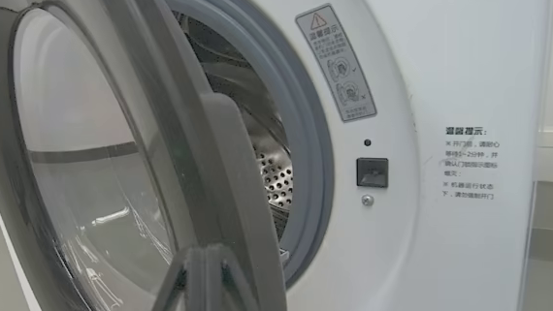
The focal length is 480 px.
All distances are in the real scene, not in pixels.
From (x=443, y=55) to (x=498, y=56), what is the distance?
0.027 m

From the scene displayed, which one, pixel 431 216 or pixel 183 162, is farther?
pixel 431 216

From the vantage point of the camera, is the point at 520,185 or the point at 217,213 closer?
the point at 217,213

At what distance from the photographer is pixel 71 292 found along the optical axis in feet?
1.563

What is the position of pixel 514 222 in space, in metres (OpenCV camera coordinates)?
(0.137, 0.040, 0.306)

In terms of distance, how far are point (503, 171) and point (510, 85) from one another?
50 millimetres

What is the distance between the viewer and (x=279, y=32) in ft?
1.130

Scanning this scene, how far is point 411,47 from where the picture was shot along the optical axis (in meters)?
0.298

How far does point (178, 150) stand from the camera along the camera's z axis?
0.162 m

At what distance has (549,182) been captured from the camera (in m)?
1.127

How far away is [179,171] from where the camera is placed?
16.4cm

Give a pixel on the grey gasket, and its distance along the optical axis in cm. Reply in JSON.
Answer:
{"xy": [291, 115], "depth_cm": 35.5}

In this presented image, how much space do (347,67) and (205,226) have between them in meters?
0.199

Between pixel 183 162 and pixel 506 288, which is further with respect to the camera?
pixel 506 288

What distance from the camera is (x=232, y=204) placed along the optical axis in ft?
0.547

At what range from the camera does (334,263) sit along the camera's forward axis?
0.390 meters

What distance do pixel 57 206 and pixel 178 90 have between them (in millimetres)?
379

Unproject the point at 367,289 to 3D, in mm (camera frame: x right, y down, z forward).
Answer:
(68, 104, 380)

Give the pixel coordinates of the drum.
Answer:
[274, 173]
